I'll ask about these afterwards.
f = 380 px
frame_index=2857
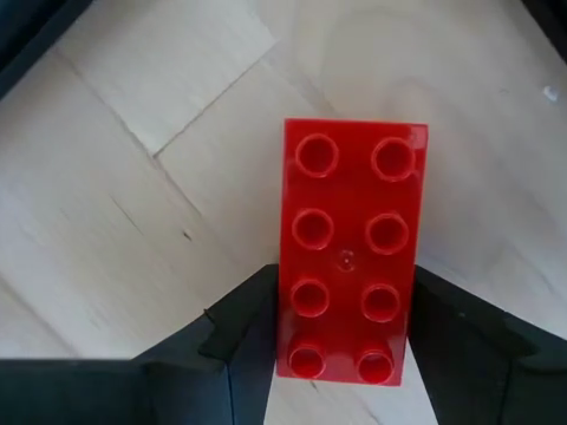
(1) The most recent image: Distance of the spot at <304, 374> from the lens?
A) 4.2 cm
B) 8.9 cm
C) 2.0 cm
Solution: B
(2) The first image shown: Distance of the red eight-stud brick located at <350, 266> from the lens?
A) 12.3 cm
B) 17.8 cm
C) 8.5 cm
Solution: C
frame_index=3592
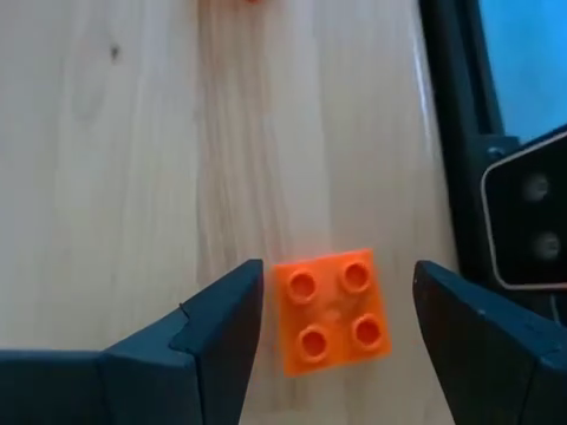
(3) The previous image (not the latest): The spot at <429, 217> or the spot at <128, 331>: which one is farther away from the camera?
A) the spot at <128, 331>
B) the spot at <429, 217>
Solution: A
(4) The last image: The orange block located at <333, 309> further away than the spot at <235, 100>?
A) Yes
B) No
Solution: B
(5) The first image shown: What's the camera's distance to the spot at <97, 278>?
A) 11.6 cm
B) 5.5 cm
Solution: A
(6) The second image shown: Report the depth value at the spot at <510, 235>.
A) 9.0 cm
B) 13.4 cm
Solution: B
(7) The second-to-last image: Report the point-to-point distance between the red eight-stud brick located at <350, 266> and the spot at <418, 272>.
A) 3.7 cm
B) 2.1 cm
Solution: B
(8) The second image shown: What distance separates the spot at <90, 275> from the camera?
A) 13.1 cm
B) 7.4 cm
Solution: A
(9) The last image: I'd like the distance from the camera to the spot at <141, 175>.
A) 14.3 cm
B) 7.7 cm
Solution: A
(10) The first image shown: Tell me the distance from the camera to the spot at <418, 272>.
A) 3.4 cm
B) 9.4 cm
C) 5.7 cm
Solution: B
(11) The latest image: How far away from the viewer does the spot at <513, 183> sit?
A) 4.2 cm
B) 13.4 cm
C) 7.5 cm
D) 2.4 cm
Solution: B
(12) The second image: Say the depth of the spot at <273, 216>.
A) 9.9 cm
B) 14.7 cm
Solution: B
